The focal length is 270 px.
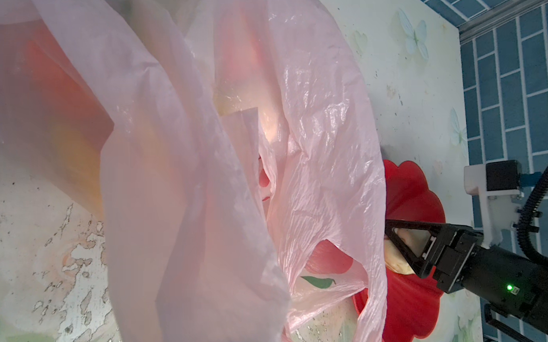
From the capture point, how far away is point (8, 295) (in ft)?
0.575

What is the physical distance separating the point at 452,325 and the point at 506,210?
380mm

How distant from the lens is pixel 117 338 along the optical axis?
211 mm

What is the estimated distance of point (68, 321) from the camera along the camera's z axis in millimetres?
193

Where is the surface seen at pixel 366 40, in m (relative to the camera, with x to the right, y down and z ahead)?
(0.157, -0.208, 0.510)

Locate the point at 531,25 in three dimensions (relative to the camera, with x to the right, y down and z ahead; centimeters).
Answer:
(58.3, -30.6, 71.7)

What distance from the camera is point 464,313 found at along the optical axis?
1.964ft

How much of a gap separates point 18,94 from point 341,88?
0.256m

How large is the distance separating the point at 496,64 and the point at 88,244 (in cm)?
94.4

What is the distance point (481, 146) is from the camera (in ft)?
2.495

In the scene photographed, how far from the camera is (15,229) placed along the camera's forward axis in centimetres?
18.5

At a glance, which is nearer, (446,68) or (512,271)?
(512,271)

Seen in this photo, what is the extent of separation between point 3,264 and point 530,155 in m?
0.942

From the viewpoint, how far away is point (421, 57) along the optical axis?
0.624 meters

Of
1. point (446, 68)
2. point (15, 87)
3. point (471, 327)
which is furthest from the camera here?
point (446, 68)

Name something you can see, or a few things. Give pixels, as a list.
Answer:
- plastic bag (323, 171)

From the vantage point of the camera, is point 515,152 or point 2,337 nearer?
point 2,337

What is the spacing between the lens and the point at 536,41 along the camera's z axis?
70.7 cm
